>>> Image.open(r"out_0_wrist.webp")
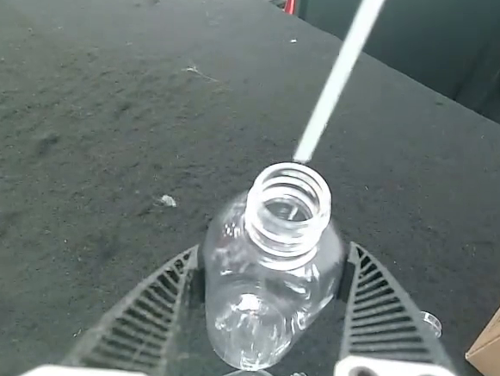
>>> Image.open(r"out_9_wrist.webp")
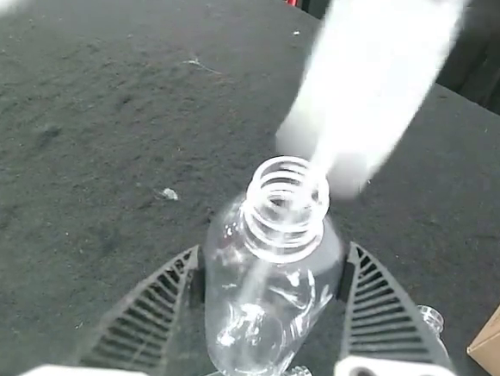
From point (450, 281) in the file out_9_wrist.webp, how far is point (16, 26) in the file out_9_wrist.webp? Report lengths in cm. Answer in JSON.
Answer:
{"result_cm": 45.5}
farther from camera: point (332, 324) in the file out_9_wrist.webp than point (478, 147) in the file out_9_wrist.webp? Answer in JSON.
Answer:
{"result": false}
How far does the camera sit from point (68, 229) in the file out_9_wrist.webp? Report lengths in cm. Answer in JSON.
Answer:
{"result_cm": 26.5}
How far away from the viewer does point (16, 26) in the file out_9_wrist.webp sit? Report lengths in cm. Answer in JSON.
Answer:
{"result_cm": 39.7}
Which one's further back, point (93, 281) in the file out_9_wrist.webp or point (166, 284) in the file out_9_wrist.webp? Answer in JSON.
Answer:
{"result": "point (93, 281) in the file out_9_wrist.webp"}
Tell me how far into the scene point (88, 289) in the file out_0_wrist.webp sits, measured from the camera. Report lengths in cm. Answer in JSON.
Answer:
{"result_cm": 24.5}
